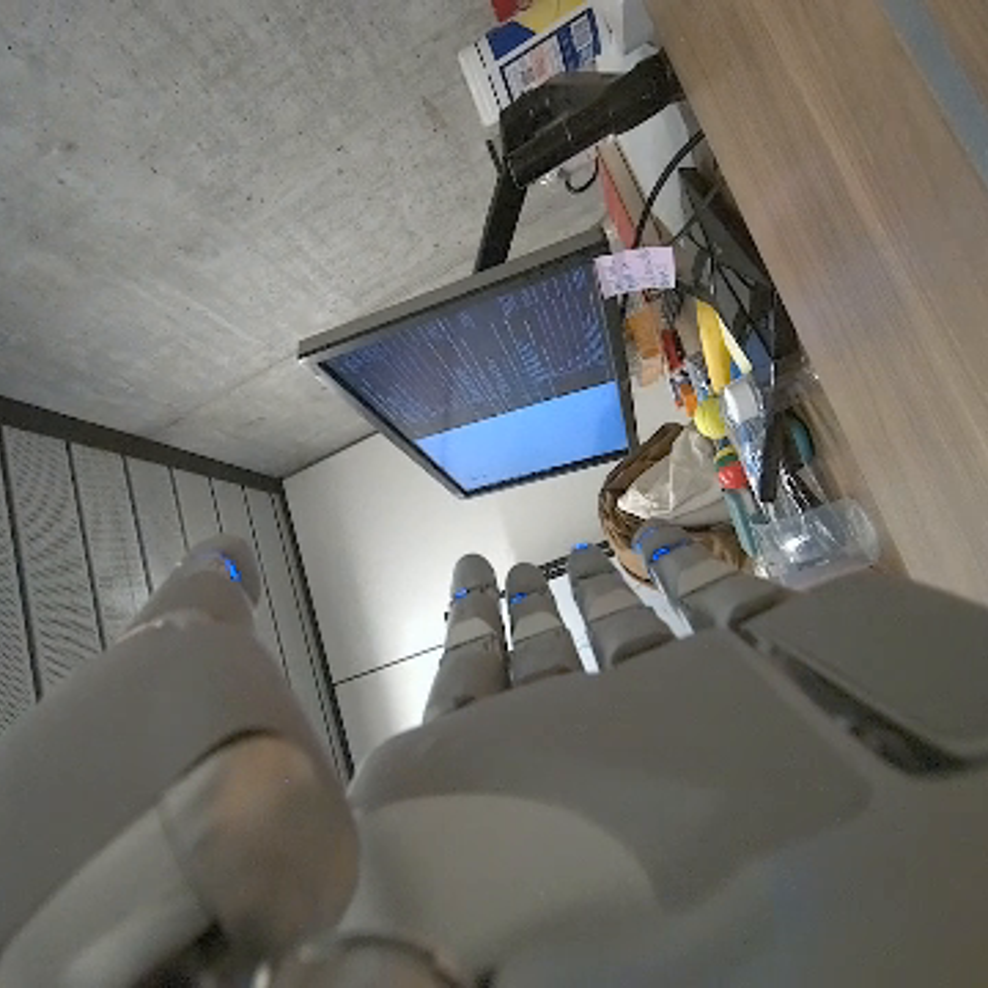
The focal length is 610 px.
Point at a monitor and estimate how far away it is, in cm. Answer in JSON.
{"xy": [481, 371], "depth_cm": 80.9}
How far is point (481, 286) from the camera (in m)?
0.66
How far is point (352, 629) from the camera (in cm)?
251.4
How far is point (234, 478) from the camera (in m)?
2.38
